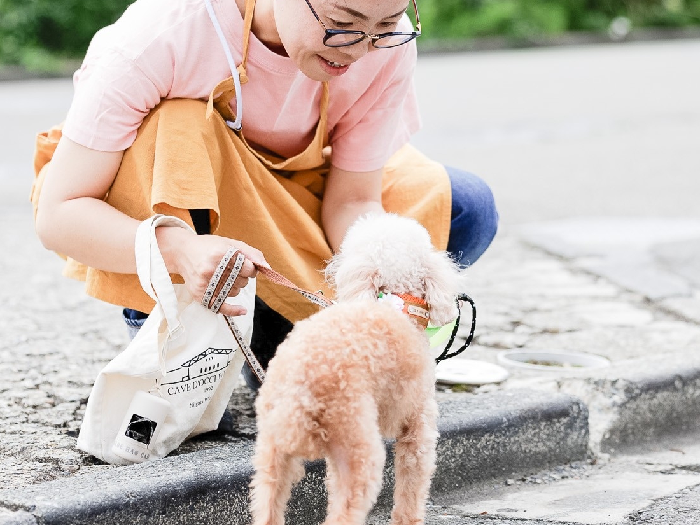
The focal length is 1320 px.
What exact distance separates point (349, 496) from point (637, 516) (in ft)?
3.11

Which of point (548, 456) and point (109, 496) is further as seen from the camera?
point (548, 456)

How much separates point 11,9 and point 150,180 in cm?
1566

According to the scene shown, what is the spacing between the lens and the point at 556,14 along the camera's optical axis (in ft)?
72.7

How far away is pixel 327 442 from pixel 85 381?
158 centimetres

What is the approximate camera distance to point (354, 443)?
265 cm

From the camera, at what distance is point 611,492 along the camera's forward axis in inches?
137

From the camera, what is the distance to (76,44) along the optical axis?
732 inches

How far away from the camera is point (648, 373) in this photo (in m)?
3.99

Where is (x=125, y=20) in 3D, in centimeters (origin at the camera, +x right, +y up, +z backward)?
(-57, 61, -336)

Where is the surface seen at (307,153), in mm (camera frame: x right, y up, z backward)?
(-113, 291, -3542)

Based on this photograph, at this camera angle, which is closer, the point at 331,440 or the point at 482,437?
the point at 331,440

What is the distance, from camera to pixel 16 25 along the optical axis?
17.9m

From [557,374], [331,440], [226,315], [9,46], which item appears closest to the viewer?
[331,440]

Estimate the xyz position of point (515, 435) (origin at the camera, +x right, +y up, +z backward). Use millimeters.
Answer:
(454, -474, -3609)

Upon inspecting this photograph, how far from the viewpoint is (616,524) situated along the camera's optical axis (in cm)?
321

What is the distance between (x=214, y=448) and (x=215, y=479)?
213 mm

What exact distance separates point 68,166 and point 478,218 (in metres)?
1.25

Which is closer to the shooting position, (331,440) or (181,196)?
(331,440)

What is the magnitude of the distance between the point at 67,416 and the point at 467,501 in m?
1.14

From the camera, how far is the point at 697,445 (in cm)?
394

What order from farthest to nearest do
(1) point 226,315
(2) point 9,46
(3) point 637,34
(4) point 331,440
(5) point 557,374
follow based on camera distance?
(3) point 637,34, (2) point 9,46, (5) point 557,374, (1) point 226,315, (4) point 331,440

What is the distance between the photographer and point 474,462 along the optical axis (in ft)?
11.6
